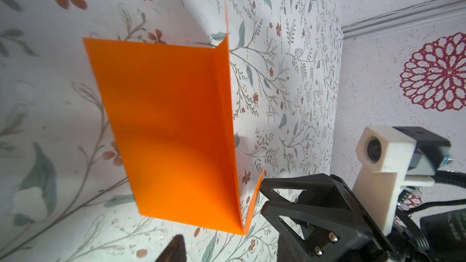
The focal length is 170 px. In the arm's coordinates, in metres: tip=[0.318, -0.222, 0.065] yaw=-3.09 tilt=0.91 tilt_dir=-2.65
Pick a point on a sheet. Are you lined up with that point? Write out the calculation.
Sheet: at (172, 131)
Going straight down, the gripper lands at: (176, 212)
Gap right in the image ≈ -0.003 m
Gap up in the image ≈ 0.056 m
Image right, in the arm's axes = (cos(yaw), sin(yaw)) = (cos(-3.09), sin(-3.09)) = (-0.999, -0.052)
Image up, in the arm's axes = (-sin(yaw), cos(yaw)) = (0.052, -0.999)
Move = gap right × image right + gap up × image up = -0.003 × (-0.999, -0.052) + 0.056 × (0.052, -0.999) = (0.006, -0.056) m
Goal = tip + move = (0.318, -0.222) + (0.006, -0.056) = (0.324, -0.278) m
Distance to move = √(0.006² + (-0.056)²) = 0.056 m
Lined up (within 0.02 m)? 0.056 ≥ 0.02, so no
